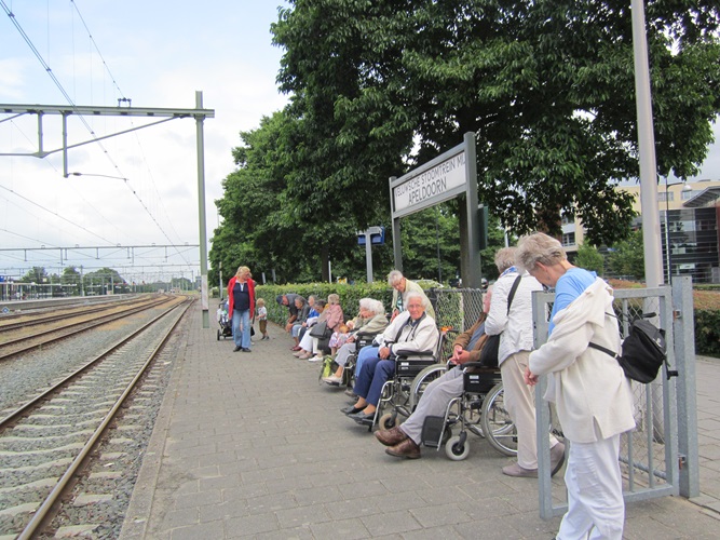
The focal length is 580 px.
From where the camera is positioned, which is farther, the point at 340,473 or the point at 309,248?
the point at 309,248

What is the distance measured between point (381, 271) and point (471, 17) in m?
24.9

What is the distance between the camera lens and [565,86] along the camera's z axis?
34.0 feet

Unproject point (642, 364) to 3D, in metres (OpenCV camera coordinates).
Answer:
(1.37, 0.46, 2.81)

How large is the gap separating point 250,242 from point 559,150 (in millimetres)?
27057

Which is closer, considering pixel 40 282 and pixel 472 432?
pixel 472 432

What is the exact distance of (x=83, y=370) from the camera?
1155 cm

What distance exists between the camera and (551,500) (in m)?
3.40

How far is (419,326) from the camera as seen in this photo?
5.91m

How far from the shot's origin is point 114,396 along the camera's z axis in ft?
28.5

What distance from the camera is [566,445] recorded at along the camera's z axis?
3.61 meters

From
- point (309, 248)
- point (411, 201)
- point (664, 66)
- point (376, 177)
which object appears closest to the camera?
point (411, 201)

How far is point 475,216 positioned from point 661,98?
5.83 m

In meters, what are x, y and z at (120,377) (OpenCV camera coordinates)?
(-4.42, 1.98, 10.71)

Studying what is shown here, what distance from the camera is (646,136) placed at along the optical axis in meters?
5.33

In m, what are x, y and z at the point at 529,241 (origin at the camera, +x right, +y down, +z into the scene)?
(0.89, -0.15, 3.06)

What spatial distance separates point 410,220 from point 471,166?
50.4 meters

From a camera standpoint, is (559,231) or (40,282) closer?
(559,231)

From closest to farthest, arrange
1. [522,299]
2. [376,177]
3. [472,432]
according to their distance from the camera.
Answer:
1. [522,299]
2. [472,432]
3. [376,177]

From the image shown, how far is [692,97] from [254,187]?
78.7ft

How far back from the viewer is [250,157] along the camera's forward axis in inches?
1374

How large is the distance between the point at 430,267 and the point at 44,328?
152 ft

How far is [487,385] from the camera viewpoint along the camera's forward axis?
15.8 feet
